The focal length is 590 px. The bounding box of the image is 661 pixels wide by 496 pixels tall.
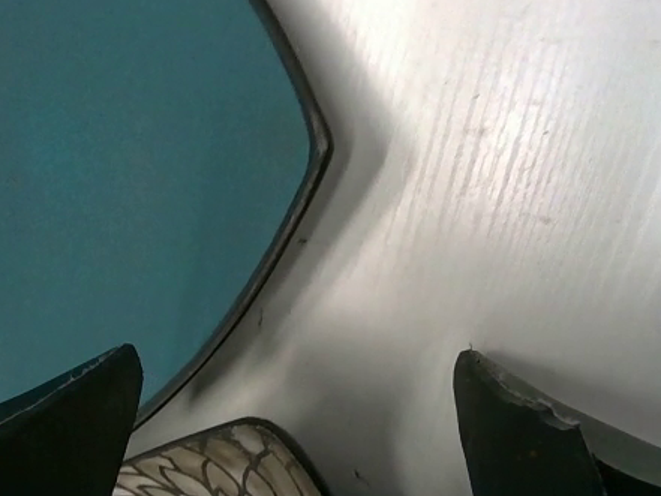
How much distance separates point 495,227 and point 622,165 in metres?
0.031

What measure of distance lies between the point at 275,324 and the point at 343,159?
0.053 meters

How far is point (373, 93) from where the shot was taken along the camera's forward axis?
0.515 feet

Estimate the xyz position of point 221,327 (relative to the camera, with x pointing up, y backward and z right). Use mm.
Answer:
(-22, -162, -30)

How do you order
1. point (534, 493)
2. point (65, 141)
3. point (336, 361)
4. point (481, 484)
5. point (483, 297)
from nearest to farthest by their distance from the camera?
point (534, 493) → point (481, 484) → point (483, 297) → point (336, 361) → point (65, 141)

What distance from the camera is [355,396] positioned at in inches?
6.52

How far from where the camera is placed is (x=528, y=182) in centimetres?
14.1

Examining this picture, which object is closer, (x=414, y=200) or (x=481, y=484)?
(x=481, y=484)

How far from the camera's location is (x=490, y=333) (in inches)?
5.79

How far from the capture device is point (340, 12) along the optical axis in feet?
0.524

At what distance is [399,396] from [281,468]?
0.038 m

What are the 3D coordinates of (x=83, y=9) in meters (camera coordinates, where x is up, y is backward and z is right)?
(0.072, -0.183, -0.075)

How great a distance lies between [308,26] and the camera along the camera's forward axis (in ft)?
0.539

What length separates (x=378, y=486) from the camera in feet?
0.539

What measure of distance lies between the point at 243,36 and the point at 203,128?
0.027 m

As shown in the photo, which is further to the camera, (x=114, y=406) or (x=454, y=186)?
(x=454, y=186)

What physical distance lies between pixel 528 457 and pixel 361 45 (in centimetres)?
11.0

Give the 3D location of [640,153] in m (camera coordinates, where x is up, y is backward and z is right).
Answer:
(0.020, -0.130, 0.067)

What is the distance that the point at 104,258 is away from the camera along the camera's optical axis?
0.625ft

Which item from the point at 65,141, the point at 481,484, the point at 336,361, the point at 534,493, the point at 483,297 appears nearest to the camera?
the point at 534,493

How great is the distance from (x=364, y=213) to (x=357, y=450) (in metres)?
0.068

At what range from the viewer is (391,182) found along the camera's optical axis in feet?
0.513

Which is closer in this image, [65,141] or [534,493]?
[534,493]
